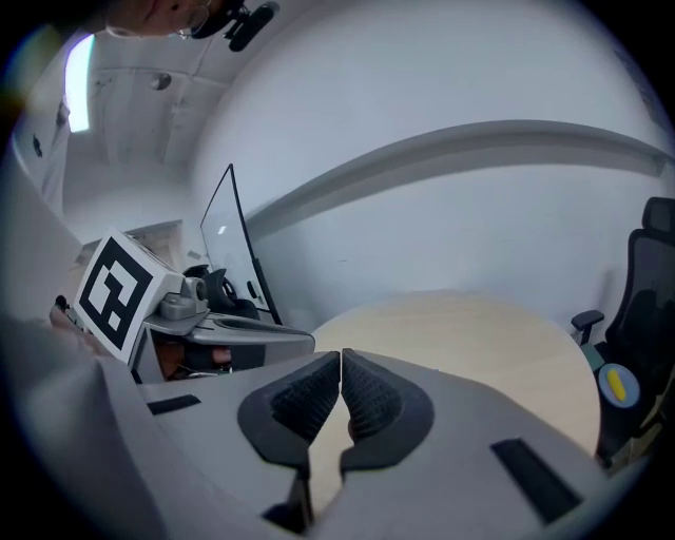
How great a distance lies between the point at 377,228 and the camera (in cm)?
89.4

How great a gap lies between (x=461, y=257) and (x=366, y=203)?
605 mm

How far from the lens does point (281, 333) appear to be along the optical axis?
13.5cm

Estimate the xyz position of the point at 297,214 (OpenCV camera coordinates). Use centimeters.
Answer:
(-31.0, -40.6, 112.3)

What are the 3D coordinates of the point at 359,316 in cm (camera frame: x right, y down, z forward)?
(9.8, 24.3, 78.8)

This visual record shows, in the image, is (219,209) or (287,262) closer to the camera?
(219,209)

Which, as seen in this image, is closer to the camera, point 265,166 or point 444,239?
point 444,239

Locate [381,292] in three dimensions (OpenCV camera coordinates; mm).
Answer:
(263, 148, 985)

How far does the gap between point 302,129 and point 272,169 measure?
333 millimetres

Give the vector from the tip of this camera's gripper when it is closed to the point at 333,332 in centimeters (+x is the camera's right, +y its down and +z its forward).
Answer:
(-2.1, 24.1, 60.0)

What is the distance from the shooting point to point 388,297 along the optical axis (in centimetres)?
91.5

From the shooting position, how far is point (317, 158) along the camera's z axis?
2.532 feet

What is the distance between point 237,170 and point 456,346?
181.2 cm

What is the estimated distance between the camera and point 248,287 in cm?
90.0

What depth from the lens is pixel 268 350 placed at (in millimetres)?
112

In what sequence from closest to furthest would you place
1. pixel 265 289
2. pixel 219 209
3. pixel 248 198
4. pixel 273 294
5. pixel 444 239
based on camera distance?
pixel 444 239, pixel 265 289, pixel 219 209, pixel 248 198, pixel 273 294

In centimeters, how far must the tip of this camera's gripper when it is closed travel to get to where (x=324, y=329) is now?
69.4

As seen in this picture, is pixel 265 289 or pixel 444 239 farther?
pixel 265 289

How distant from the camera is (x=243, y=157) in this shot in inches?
41.02

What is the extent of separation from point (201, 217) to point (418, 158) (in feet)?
7.962

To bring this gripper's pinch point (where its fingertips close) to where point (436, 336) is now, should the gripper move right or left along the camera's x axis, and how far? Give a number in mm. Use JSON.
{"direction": "right", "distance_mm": 349}

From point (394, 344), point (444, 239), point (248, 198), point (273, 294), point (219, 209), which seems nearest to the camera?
point (394, 344)

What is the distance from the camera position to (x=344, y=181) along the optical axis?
2.952 ft

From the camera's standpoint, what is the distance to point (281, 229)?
1243 millimetres

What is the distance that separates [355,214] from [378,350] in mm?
743

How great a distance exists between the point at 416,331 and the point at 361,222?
0.662 meters

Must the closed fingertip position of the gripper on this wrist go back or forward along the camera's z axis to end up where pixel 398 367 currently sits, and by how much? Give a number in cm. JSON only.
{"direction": "back", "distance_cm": 3.0}
